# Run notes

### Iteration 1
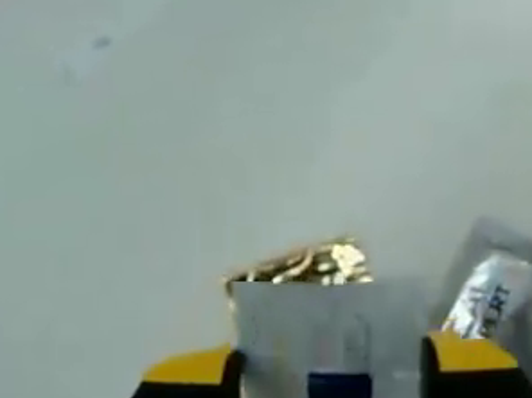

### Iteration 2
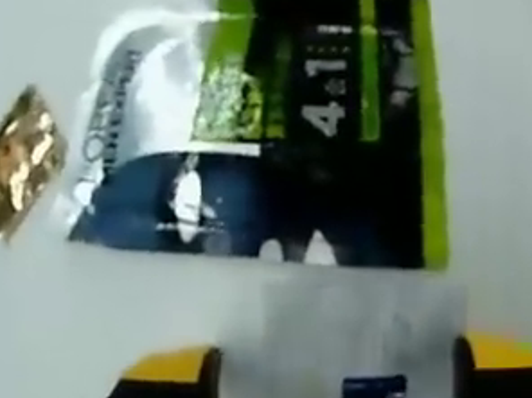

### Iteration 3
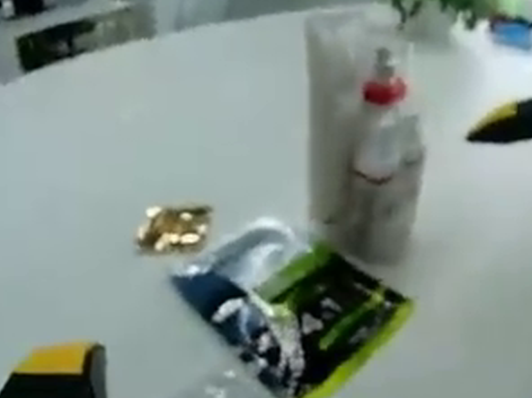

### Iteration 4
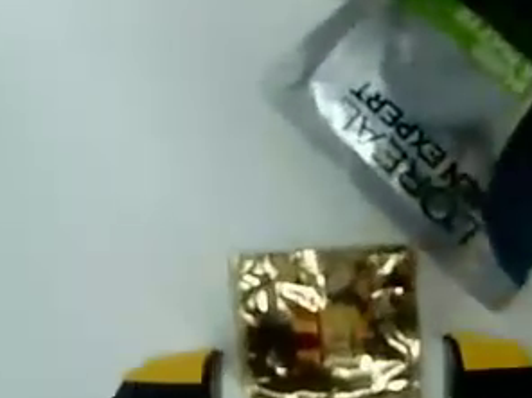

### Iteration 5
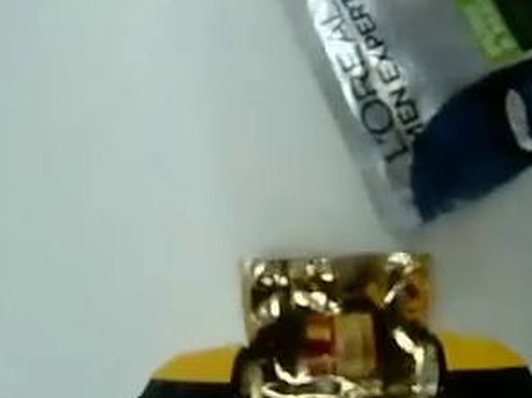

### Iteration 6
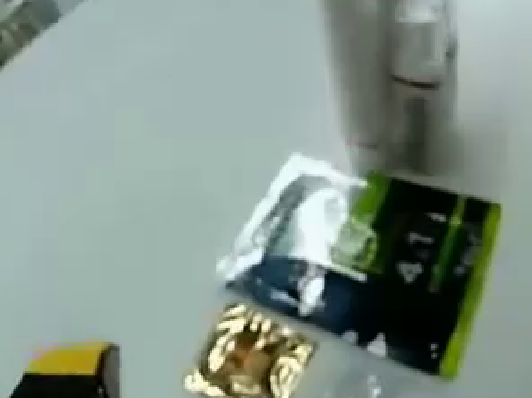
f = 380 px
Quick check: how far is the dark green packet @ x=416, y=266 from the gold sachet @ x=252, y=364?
0.113 metres
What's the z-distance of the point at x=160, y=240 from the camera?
0.287 metres
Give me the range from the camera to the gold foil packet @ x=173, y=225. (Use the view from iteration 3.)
0.353 metres
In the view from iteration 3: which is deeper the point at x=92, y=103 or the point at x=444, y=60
the point at x=444, y=60
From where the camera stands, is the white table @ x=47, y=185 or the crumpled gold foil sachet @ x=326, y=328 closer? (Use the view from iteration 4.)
the crumpled gold foil sachet
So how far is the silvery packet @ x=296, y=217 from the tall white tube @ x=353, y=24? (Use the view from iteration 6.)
0.136 metres
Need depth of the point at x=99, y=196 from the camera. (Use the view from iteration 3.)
0.397 metres
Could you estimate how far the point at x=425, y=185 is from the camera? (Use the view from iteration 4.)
0.120 metres
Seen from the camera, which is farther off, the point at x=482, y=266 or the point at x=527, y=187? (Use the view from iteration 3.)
the point at x=527, y=187
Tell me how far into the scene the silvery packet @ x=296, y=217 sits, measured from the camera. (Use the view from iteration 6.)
0.260 metres
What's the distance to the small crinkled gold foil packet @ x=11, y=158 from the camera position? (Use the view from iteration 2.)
0.169 metres
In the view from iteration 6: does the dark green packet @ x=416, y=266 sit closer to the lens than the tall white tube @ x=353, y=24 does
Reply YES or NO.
NO
